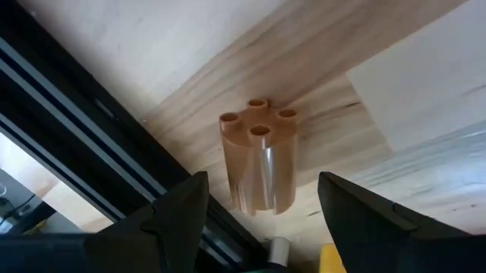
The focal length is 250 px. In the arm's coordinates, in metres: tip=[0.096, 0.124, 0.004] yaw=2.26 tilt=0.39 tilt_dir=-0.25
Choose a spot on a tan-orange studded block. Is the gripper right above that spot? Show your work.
Tan-orange studded block: pixel (258, 155)
Spot straight below the gripper: (267, 181)
Offset right in the image ≈ -0.002 m
Offset up in the image ≈ 0.020 m
Image right, in the arm's axes = (cos(yaw), sin(yaw)) = (cos(2.26), sin(2.26)) = (-0.636, 0.772)
Image up, in the arm's axes = (-sin(yaw), cos(yaw)) = (-0.772, -0.636)
Move = offset right * image right + offset up * image up = -0.002 * (-0.636, 0.772) + 0.020 * (-0.772, -0.636) = (-0.014, -0.014) m
Goal = tip + move = (0.096, 0.124) + (-0.014, -0.014) = (0.082, 0.110) m
Length of the move = sqrt((-0.014)^2 + (-0.014)^2) = 0.01980 m
Lined up (within 0.02 m)? 0.01980 < 0.02, so yes
